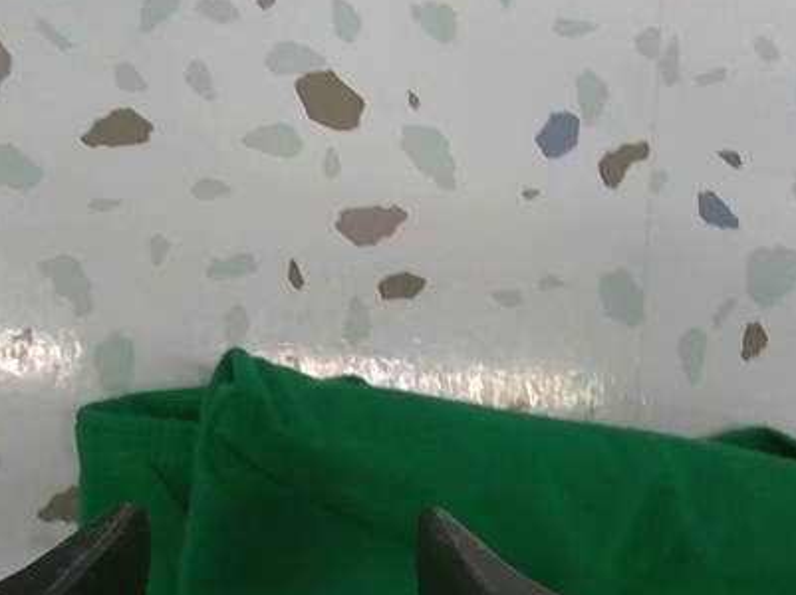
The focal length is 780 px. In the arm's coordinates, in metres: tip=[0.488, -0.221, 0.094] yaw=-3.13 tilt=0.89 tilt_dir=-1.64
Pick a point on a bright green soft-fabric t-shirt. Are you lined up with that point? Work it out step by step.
Bright green soft-fabric t-shirt: at (739, 548)
Going straight down, the gripper lands at: (269, 502)
Offset right in the picture: about 0.125 m
Offset up in the picture: about -0.013 m
Picture right, in the arm's axes = (cos(yaw), sin(yaw)) = (cos(-3.13), sin(-3.13)) = (-1.000, -0.012)
Picture up, in the arm's axes = (-sin(yaw), cos(yaw)) = (0.012, -1.000)
Move = offset right * picture right + offset up * picture up = 0.125 * (-1.000, -0.012) + (-0.013) * (0.012, -1.000) = (-0.125, 0.011) m
Goal = tip + move = (0.488, -0.221) + (-0.125, 0.011) = (0.363, -0.210) m
Length of the move = sqrt((-0.125)^2 + 0.011^2) = 0.125 m
Lined up (within 0.02 m)? 0.125 >= 0.02, so no
